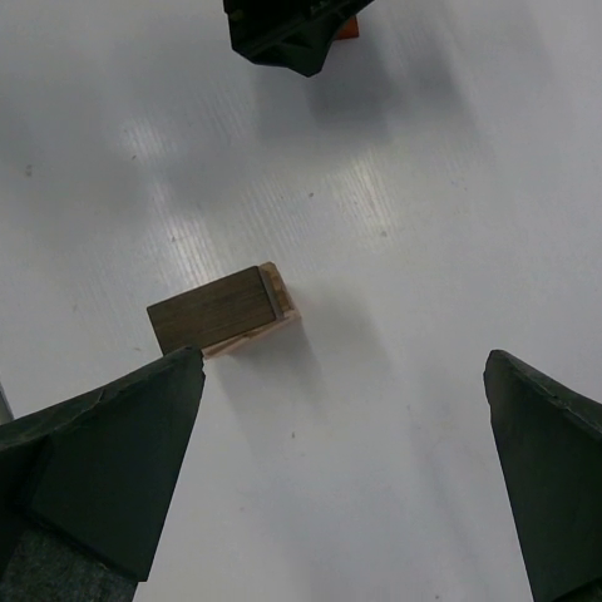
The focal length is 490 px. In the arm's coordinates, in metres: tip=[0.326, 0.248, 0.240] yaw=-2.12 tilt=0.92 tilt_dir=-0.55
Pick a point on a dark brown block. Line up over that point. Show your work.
Dark brown block: pixel (233, 310)
Spot straight below the gripper: (356, 336)
Gap right in the image: about -0.058 m
Gap up in the image: about 0.016 m
Image right, in the arm's axes = (cos(yaw), sin(yaw)) = (cos(-2.12), sin(-2.12)) = (-0.522, -0.853)
Image up, in the arm's axes = (-sin(yaw), cos(yaw)) = (0.853, -0.522)
Move = gap right * image right + gap up * image up = -0.058 * (-0.522, -0.853) + 0.016 * (0.853, -0.522) = (0.044, 0.041) m
Goal = tip + move = (0.326, 0.248) + (0.044, 0.041) = (0.370, 0.289) m
Distance to move = sqrt(0.044^2 + 0.041^2) = 0.060 m
Lined up to begin with (within 0.02 m)? 0.060 >= 0.02, so no
